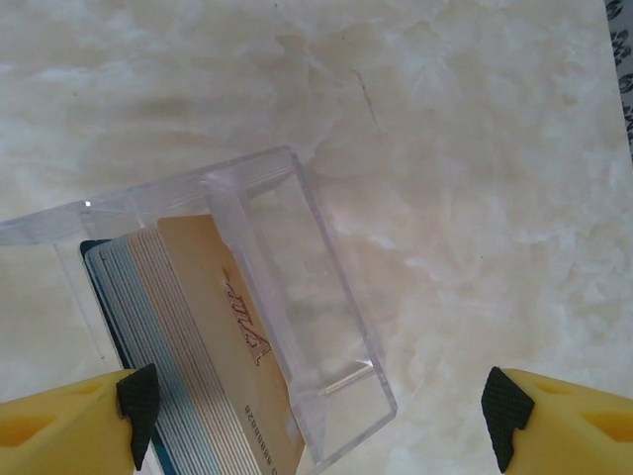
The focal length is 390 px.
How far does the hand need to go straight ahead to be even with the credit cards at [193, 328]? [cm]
approximately 1.1 cm
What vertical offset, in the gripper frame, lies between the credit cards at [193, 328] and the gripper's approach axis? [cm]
up: 1.0 cm
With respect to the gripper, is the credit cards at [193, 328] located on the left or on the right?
left
